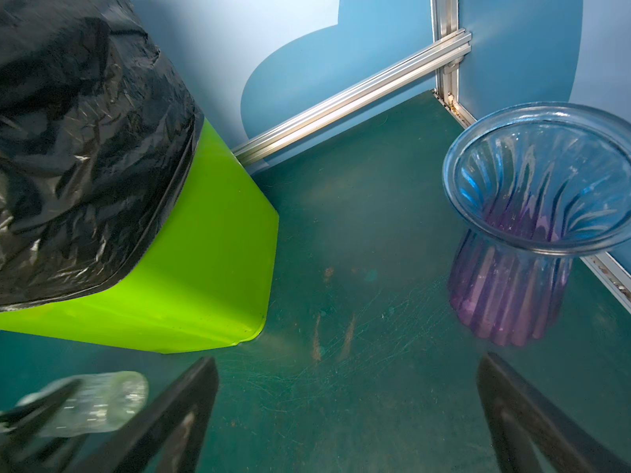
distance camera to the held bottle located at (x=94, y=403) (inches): 15.3
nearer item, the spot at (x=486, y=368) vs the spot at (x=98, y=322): spot at (x=486, y=368)
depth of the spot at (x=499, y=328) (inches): 9.5
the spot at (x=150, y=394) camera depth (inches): 17.8
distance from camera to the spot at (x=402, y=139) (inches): 19.0
